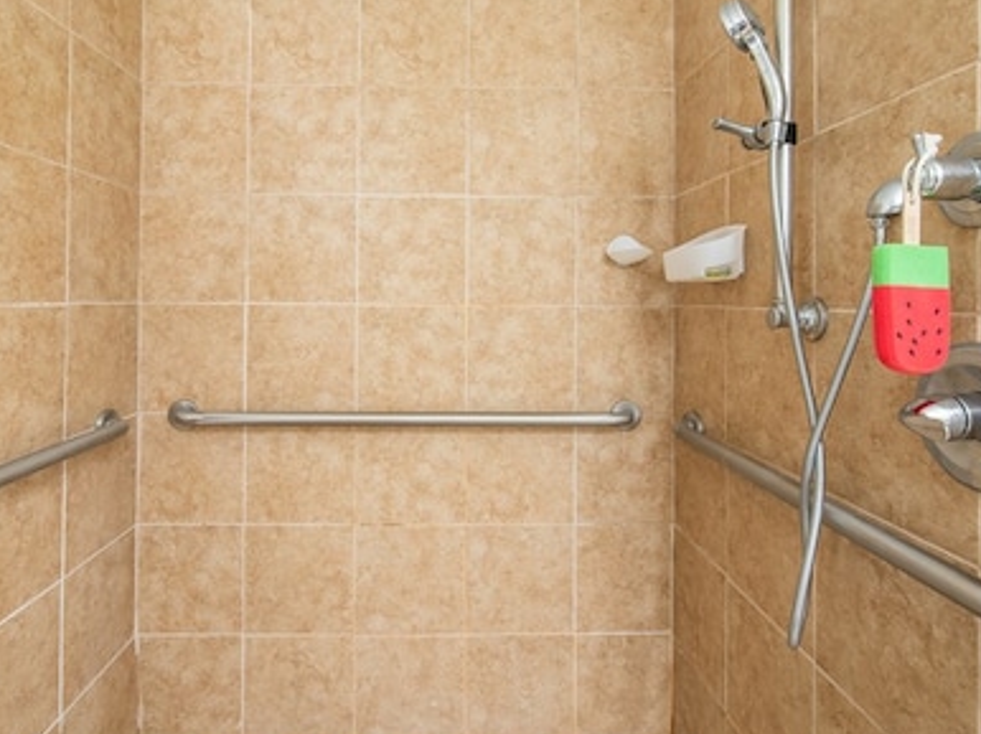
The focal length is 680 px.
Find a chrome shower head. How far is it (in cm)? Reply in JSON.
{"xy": [756, 52], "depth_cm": 134.6}
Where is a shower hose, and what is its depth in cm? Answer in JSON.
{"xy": [811, 412], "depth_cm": 122.9}
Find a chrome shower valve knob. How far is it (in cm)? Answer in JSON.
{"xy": [954, 417], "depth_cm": 91.2}
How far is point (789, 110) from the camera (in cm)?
133.6
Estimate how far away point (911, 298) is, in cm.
88.4
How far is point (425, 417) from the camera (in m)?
1.916
